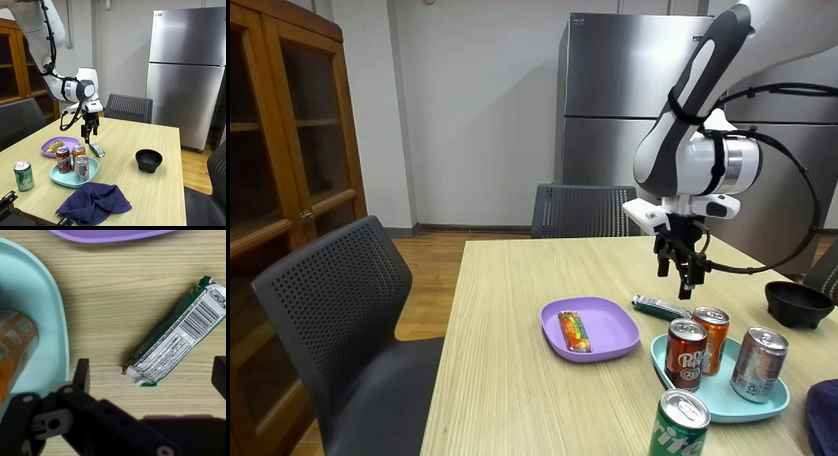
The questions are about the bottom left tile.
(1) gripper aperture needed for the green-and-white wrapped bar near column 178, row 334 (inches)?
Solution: Roughly 1.5 in.
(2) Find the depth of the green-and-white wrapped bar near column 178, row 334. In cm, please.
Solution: 22.1 cm, roughly.
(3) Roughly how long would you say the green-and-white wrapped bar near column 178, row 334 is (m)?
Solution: I'd say 0.128 m.
